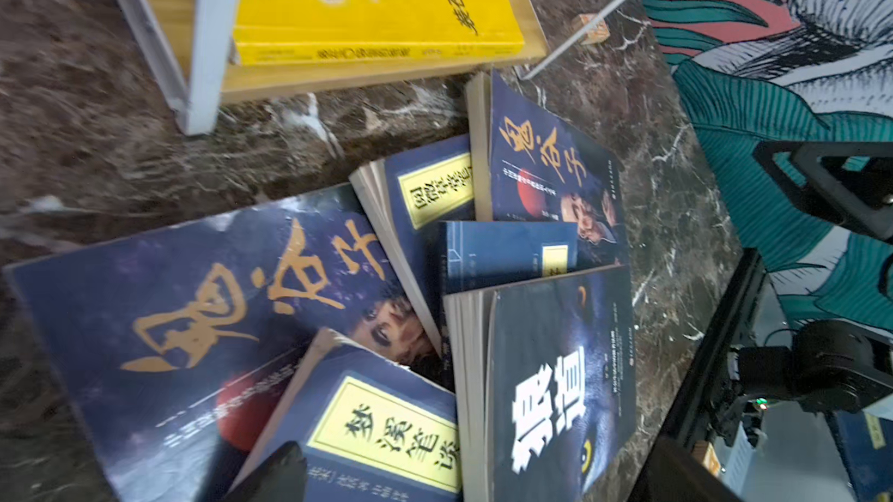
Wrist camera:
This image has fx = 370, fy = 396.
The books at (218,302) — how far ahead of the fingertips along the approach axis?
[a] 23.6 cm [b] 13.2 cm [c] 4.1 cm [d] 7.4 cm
[d]
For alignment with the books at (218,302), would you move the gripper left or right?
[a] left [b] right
[a]
